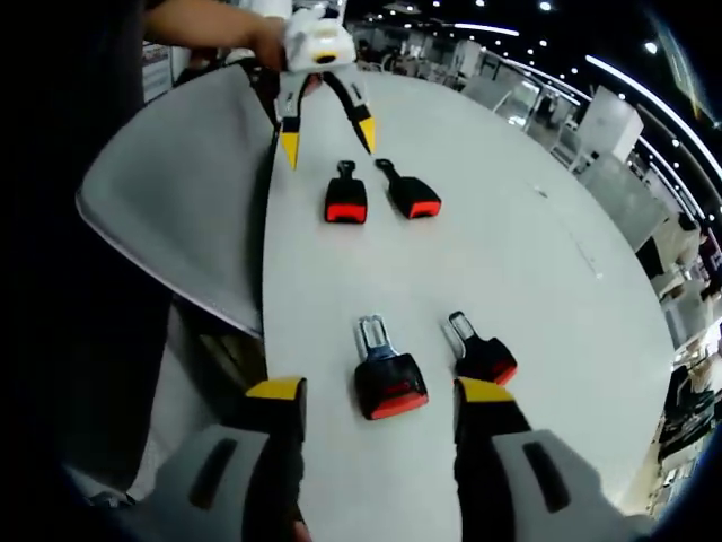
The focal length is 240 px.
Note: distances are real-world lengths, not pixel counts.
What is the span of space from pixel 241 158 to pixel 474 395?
368 millimetres

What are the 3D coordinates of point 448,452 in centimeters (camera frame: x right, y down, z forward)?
(6.7, 14.9, 15.3)

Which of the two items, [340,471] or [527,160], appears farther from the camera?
[527,160]

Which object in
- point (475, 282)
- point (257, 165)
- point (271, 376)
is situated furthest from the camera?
point (257, 165)

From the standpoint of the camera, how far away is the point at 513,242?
0.322 metres

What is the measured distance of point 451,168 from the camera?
1.381ft

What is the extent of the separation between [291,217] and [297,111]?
13.5 cm

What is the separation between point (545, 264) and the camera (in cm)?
30.8

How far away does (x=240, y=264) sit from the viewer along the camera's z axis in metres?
0.224

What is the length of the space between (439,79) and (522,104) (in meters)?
1.930

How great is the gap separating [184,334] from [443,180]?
0.449 m

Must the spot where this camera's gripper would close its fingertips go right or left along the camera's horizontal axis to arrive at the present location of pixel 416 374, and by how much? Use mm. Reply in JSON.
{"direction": "right", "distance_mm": 32}

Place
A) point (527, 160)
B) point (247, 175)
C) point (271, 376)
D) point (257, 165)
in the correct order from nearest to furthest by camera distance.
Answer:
1. point (271, 376)
2. point (247, 175)
3. point (257, 165)
4. point (527, 160)

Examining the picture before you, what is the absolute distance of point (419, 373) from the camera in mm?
172

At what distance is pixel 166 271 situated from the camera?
0.120 metres

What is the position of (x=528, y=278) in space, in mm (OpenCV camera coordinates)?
(223, 4, 282)

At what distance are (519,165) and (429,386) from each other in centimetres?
68.0

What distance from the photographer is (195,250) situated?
0.158 meters

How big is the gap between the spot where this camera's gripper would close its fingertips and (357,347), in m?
0.076

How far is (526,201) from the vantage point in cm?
41.6

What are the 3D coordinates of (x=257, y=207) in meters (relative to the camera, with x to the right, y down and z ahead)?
(-0.161, -0.099, 0.308)

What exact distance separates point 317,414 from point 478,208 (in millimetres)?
366

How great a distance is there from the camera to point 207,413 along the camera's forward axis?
176 millimetres

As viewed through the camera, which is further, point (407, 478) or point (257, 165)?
point (257, 165)

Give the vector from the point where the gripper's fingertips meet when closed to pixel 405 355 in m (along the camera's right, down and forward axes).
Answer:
(0.025, 0.001, 0.055)

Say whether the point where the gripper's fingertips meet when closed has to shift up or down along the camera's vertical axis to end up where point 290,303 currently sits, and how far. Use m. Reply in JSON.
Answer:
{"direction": "up", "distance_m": 0.036}

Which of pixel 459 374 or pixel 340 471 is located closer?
pixel 340 471
